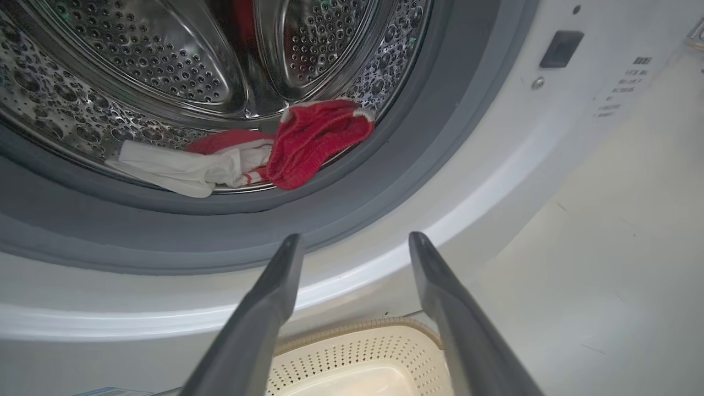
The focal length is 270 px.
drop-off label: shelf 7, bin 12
Is it more than 30 cm from the camera to the clothes seen at (308, 137)? Return a boolean. false
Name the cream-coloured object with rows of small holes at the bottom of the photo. A plastic basket
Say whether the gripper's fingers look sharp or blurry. Somewhat blurry
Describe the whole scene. A two-fingered gripper is in front of an open front-loading washing machine. A few red and white fabric items lie at the bottom of the metal drum, by the grey rubber seal. A cream perforated basket sits below the opening.
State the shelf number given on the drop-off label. Shelf 7
Let me check the distance from pixel (476, 287) to the clothes seen at (308, 137). (Unit: cm) Just about 46.4 cm.
